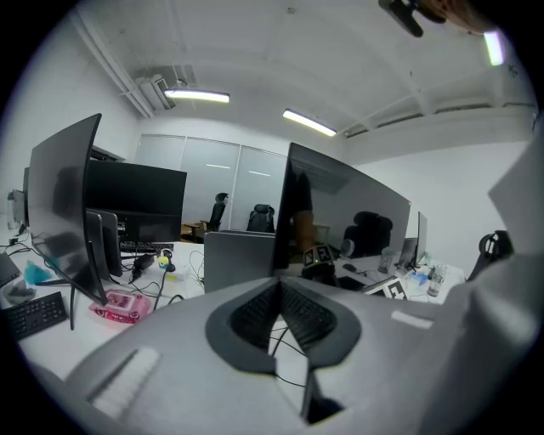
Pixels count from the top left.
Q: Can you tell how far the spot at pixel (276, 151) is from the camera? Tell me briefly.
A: The spot at pixel (276, 151) lies at roughly 272 cm from the camera.
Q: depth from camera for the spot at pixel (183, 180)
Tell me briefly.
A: Along the camera's viewing axis, the spot at pixel (183, 180) is 55 cm out.
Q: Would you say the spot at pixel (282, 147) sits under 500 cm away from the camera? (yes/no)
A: yes
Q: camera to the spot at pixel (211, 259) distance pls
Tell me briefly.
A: Looking through the camera, the spot at pixel (211, 259) is about 32 cm away.
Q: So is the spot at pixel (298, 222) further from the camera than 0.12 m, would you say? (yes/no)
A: yes
